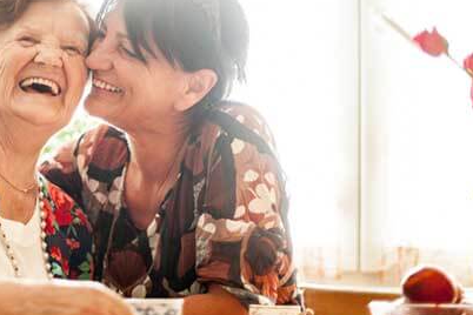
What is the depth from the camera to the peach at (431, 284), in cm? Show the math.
Edges: (401, 288), (461, 289)
Physical span across the line of sight ≈ 7.0 cm
Span in the image = sqrt((461 - 401)^2 + (289 - 288)^2) = 60 px
Focal length ≈ 1050 px
Distance = focal length * physical span / span in the image = 1050 * 7.0 / 60 = 122.5 cm
